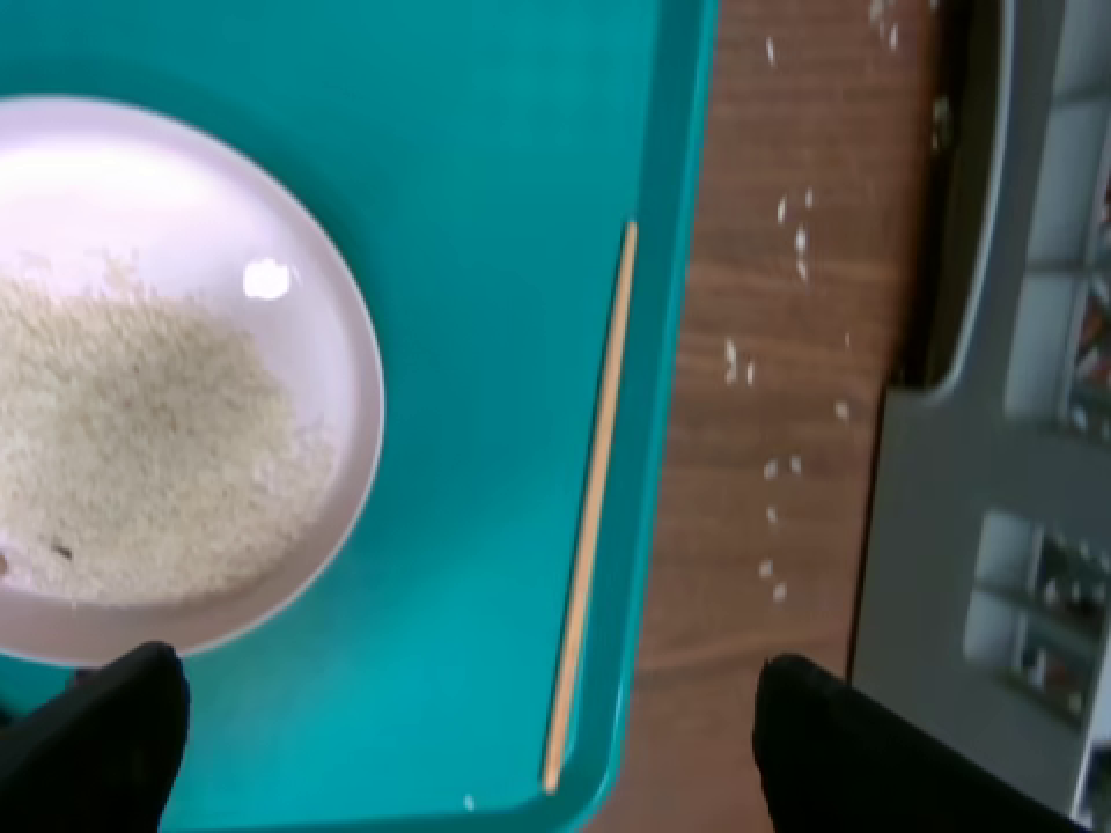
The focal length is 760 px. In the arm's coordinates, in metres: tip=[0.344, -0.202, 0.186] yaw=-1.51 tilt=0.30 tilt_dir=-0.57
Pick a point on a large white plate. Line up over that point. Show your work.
Large white plate: at (21, 181)
Going straight down, the gripper lands at: (381, 412)
Offset right in the image ≈ -0.111 m
Offset up in the image ≈ 0.075 m
Image right, in the arm's axes = (cos(yaw), sin(yaw)) = (cos(-1.51), sin(-1.51)) = (0.061, -0.998)
Image up, in the arm's axes = (-sin(yaw), cos(yaw)) = (0.998, 0.061)
Move = offset right × image right + offset up × image up = -0.111 × (0.061, -0.998) + 0.075 × (0.998, 0.061) = (0.068, 0.115) m
Goal = tip + move = (0.344, -0.202) + (0.068, 0.115) = (0.412, -0.087) m
Distance to move = √(0.068² + 0.115²) = 0.134 m
Already lined up (within 0.02 m)? 0.134 ≥ 0.02, so no
